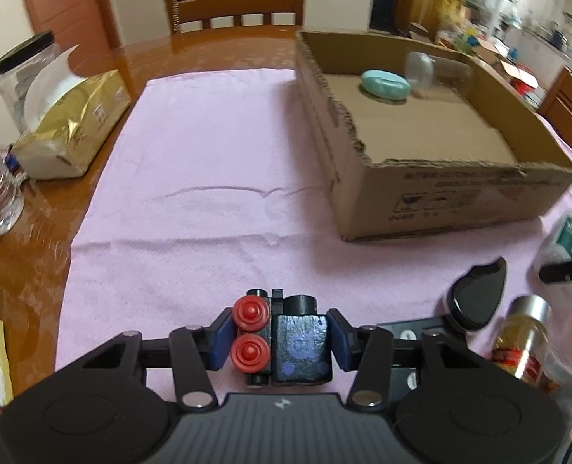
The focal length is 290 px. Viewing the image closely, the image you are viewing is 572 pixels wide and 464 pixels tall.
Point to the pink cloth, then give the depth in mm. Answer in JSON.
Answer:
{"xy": [207, 179], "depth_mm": 231}

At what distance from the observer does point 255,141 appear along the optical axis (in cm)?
25.9

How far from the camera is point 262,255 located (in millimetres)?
194

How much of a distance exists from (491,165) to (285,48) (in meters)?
0.382

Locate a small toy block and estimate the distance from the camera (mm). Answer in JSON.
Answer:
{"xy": [300, 348], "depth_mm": 126}

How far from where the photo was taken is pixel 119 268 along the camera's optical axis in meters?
0.184

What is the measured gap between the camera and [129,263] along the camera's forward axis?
0.187 m

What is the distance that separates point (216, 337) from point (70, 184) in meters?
0.250

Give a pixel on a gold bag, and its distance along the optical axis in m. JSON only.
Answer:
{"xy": [72, 121], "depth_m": 0.212}

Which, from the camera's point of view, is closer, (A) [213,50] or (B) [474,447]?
(B) [474,447]

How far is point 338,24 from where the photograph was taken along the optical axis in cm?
165.6

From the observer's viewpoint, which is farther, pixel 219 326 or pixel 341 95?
pixel 341 95

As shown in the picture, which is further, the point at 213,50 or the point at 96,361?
the point at 213,50

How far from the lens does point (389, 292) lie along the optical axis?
0.182 meters

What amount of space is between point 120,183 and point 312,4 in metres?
2.013

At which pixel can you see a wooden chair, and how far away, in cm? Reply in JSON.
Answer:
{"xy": [231, 4], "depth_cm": 58.8}

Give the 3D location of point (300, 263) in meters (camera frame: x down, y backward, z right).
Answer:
(0.021, -0.192, 0.010)

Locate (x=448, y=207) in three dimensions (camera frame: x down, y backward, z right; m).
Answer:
(-0.018, -0.180, 0.114)

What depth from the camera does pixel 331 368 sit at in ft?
0.406

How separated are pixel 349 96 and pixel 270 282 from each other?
0.749ft

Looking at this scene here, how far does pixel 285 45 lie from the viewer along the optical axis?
0.408 m

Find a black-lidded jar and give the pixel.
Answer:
[21, 70]
